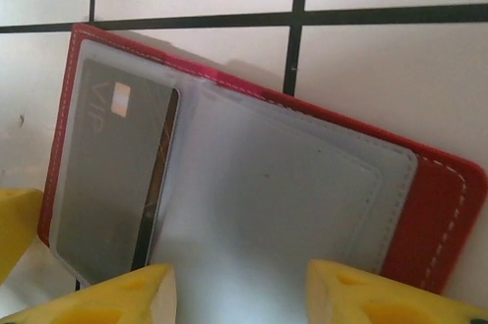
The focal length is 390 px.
end effector lateral offset to the black VIP card at [125, 113]: left 3.9 centimetres
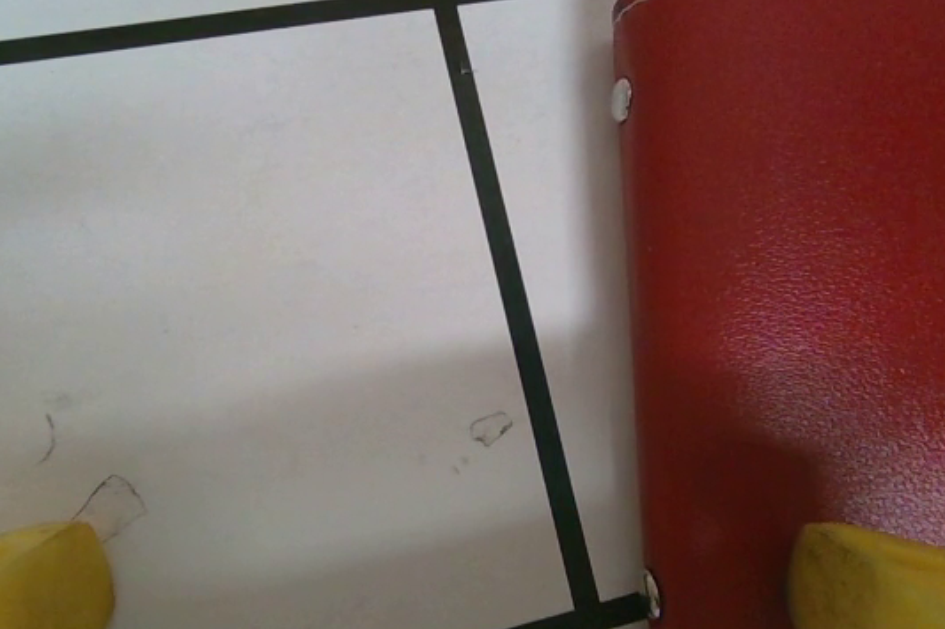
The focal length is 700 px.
end effector lateral offset to the red card holder at [812, 98]: right 5.1 centimetres
